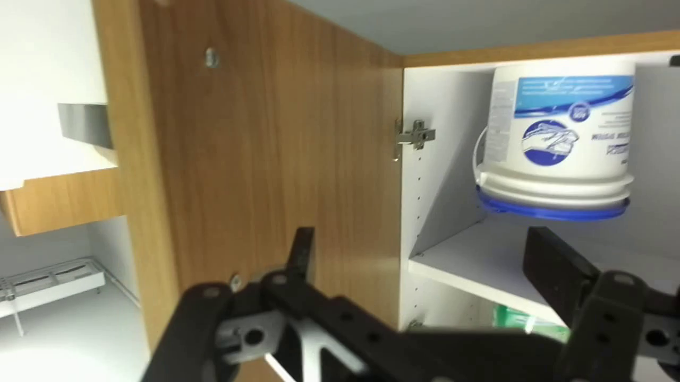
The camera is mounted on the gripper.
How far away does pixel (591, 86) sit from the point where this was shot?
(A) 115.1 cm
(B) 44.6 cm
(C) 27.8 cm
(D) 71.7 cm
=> B
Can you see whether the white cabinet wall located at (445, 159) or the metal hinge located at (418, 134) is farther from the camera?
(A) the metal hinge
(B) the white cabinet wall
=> B
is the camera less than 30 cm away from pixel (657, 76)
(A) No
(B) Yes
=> A
